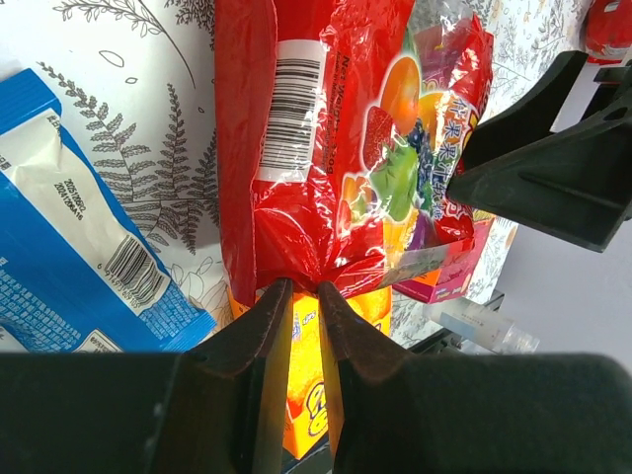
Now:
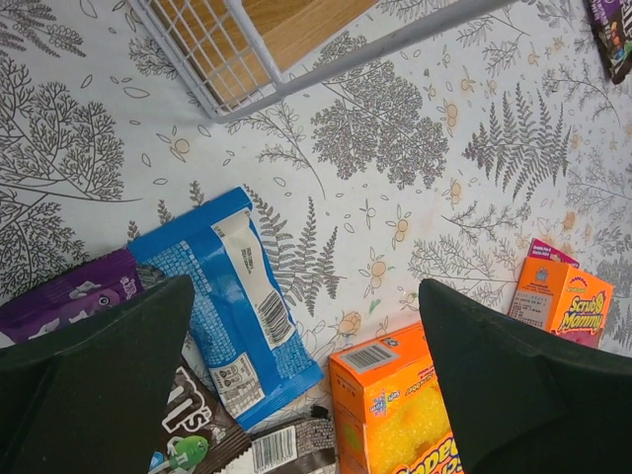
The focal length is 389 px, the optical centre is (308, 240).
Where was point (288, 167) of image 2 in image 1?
[125, 31]
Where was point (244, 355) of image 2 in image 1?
[95, 332]
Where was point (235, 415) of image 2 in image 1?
hidden
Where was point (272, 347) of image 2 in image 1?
[138, 311]
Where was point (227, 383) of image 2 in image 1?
hidden
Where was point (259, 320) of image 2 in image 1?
[109, 284]
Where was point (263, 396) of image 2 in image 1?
hidden
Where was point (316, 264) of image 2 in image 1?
[191, 185]
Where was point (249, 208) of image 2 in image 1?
[55, 111]
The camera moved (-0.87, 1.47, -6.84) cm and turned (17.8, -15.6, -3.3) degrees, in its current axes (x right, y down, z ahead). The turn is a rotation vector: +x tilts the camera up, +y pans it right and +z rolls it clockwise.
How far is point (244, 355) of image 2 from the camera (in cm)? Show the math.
Match in image 1: (95, 332)
Lens distortion: small
Without the rotation = (95, 332) rotated by (-17.8, 15.6, 3.3) degrees = (193, 446)
Shift in y = 446 - 355 = 91 px
Pixels from centre = 446 - 240 = 206 px
Depth = (focal length · move down - pixels from centre · move ahead) / shift = (389 · 1.47 - 206 · (-6.84)) / 91 = (571.83 - (-1409.04)) / 91 = 1980.87 / 91 = 21.8 cm
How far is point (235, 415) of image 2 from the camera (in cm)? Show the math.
Match in image 1: hidden, so can't triangulate
Depth by eye ≈ 22.8 cm
